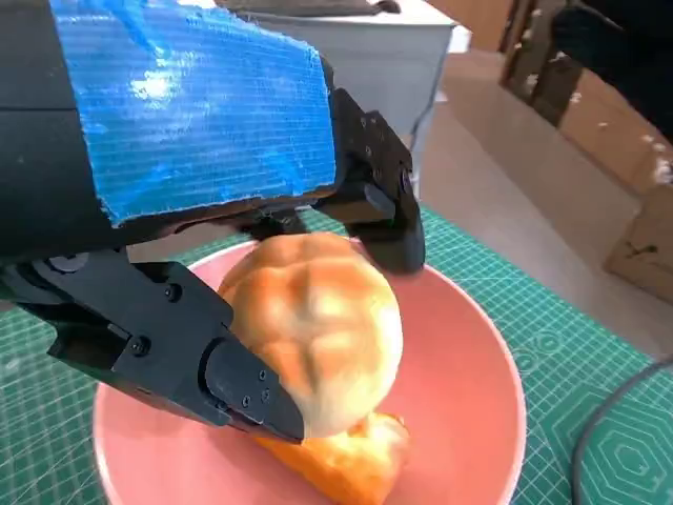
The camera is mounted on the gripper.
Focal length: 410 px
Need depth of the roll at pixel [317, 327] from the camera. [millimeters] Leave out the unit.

128

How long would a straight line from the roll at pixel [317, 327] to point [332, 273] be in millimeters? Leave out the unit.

19

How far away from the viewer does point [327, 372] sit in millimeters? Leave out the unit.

125

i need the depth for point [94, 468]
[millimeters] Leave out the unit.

233

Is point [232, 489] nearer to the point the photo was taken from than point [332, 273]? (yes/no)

no

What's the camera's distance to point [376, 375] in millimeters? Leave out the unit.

131

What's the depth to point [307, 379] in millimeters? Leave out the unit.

125

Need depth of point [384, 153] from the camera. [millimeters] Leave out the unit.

123

